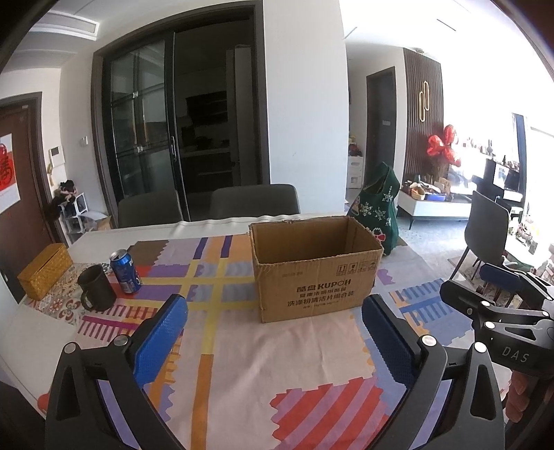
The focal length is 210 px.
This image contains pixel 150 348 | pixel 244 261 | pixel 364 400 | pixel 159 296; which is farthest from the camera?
pixel 244 261

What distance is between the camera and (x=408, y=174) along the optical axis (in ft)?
7.389

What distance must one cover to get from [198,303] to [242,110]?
4.896 ft

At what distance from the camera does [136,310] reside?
40.8 cm

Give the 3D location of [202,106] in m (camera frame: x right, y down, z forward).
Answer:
(-1.192, -2.139, 2.906)

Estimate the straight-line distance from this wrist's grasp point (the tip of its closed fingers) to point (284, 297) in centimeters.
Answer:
24.0

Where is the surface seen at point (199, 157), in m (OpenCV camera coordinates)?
(-1.241, -1.283, 3.196)

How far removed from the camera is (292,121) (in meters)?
1.326

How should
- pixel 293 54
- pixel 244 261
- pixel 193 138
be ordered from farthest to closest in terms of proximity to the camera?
pixel 193 138, pixel 293 54, pixel 244 261

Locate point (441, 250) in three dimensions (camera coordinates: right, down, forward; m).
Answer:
(1.800, 0.165, 1.764)

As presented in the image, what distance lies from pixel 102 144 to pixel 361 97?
382.2 centimetres

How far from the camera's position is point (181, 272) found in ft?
1.781

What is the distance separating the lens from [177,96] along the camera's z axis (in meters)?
2.756

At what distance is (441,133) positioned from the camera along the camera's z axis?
1.887 metres

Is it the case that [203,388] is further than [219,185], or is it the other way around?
[219,185]

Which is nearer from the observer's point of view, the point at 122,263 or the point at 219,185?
the point at 122,263

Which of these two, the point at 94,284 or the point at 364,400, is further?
the point at 94,284

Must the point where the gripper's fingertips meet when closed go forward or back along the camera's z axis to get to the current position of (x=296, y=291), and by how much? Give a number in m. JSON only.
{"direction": "forward", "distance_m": 0.226}

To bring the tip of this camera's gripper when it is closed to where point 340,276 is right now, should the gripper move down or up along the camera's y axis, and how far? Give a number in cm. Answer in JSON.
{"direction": "down", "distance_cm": 3.7}

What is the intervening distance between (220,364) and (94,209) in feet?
6.895

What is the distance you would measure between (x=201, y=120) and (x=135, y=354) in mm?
3736

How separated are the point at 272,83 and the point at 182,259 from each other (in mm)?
1276

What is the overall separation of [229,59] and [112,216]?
173.7 centimetres

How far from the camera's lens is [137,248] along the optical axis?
662mm

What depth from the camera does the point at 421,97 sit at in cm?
167.7

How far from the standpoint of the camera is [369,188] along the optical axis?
1.783ft

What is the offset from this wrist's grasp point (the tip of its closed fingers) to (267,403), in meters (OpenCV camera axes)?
(-0.011, 0.219, 0.118)
